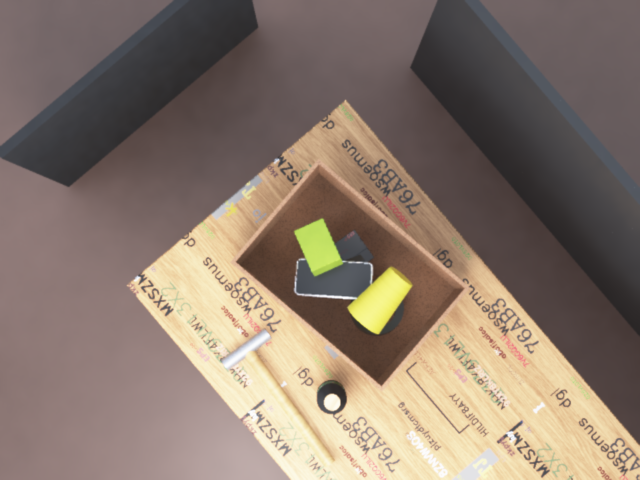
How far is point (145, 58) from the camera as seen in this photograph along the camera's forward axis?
3.181m

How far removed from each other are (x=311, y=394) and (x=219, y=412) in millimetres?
663

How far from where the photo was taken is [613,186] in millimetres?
2809

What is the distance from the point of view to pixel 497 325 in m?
3.190

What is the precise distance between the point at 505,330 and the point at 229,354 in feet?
1.855

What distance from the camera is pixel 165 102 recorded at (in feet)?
12.421

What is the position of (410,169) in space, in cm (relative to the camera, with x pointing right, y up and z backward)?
(22.2, 17.3, -382.0)

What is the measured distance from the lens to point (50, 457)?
12.452ft

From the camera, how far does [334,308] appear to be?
3.188m

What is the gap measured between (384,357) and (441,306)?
0.159 metres

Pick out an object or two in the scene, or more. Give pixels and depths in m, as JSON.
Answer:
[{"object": "block", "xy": [318, 247], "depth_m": 3.011}, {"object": "hammer", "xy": [277, 391], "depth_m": 3.160}]

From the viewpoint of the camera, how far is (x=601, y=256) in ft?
11.306

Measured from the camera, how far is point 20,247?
3813 millimetres

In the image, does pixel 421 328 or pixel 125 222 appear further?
pixel 125 222

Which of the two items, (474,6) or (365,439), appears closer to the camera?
(474,6)

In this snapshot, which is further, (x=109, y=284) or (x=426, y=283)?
(x=109, y=284)

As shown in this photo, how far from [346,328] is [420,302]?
6.31 inches

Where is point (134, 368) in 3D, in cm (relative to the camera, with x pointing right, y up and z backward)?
(-45.2, -31.3, -380.3)
